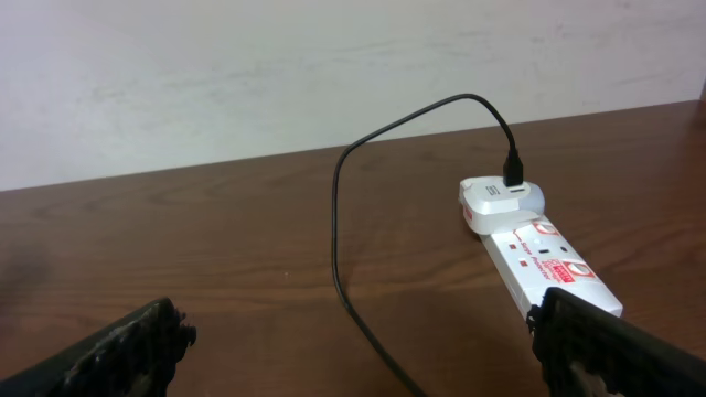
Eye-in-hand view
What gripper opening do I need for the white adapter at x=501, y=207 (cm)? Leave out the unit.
6.8
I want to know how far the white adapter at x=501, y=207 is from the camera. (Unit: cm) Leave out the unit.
31.9
